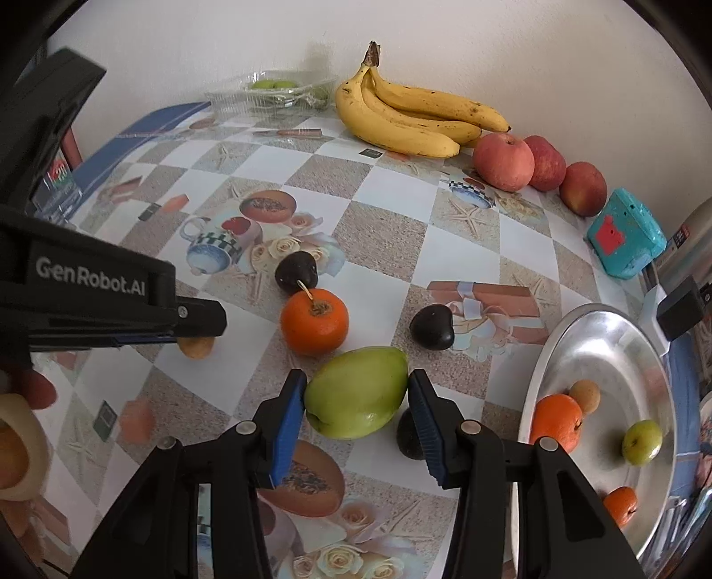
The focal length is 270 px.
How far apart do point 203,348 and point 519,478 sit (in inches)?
5.94

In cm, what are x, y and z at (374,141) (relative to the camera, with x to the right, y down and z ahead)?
(2.2, -18.7, 26.9)

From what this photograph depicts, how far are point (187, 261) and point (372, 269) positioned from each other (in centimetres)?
14.2

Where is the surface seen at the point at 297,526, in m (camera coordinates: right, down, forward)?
(-0.029, 0.111, 0.103)

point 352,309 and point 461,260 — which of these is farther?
point 461,260

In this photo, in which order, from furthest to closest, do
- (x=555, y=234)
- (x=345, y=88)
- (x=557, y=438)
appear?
(x=345, y=88)
(x=555, y=234)
(x=557, y=438)

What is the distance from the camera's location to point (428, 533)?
0.341ft

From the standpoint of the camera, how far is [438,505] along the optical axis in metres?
0.113

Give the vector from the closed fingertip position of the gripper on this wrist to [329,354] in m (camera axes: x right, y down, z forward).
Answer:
(-0.015, -0.010, 0.024)

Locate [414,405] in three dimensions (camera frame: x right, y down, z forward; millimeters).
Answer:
(25, 40, 104)

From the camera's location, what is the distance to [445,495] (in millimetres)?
116

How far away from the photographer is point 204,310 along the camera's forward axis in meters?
0.115

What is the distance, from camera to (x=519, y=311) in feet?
0.580

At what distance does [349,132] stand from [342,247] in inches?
8.07

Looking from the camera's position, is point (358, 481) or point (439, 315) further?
point (439, 315)

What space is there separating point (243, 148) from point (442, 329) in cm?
29.0

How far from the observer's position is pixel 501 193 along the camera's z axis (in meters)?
0.256

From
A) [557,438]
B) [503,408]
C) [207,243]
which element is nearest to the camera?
[557,438]

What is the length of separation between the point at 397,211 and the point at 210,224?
0.158m

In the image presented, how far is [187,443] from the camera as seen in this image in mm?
118

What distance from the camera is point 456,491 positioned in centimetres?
11.6

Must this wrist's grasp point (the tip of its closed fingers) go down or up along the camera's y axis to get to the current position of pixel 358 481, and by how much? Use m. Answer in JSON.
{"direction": "down", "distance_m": 0.053}

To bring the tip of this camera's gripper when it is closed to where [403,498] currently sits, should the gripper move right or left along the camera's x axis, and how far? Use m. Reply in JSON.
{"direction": "right", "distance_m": 0.024}

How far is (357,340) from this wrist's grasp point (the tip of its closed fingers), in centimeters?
3.4

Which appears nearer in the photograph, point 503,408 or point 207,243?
point 503,408

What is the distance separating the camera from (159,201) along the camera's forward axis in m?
0.216

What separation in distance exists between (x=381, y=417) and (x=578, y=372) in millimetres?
166
